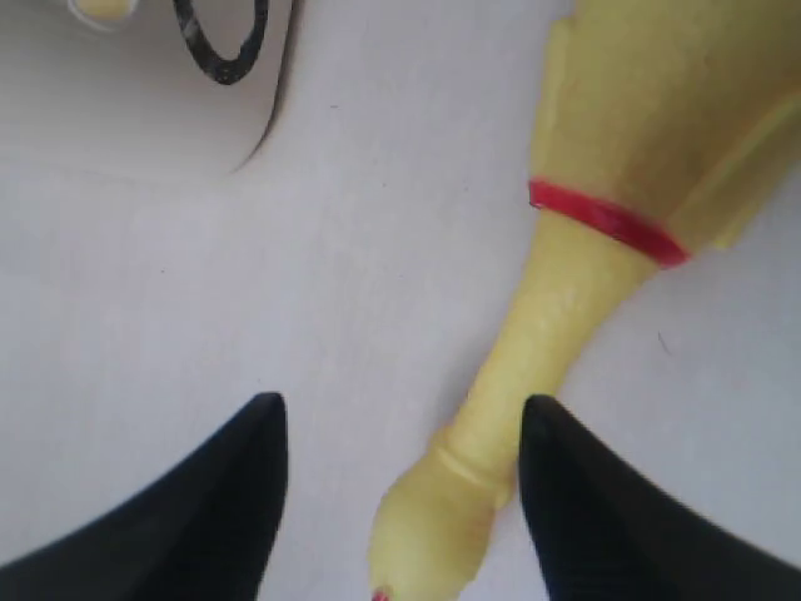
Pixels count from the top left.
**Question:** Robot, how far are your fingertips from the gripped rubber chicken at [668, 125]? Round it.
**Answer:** About 0.10 m straight-line.

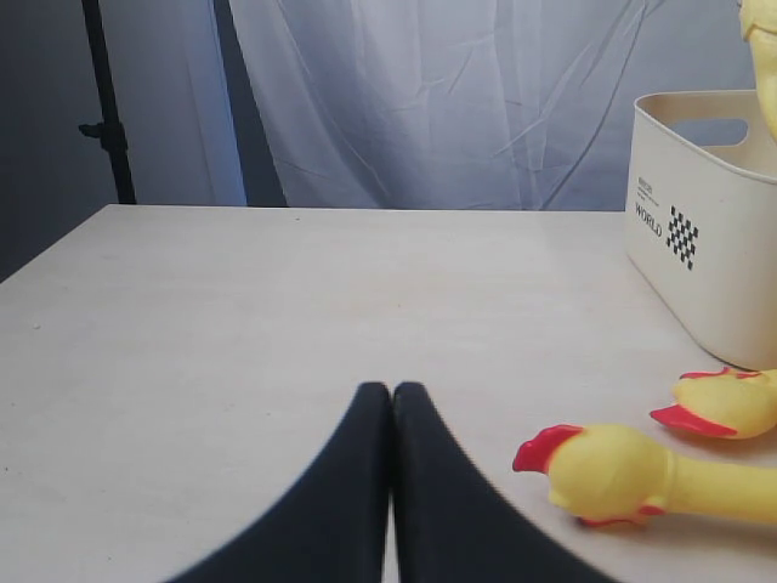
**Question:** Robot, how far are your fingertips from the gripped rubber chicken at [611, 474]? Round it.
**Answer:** About 0.22 m straight-line.

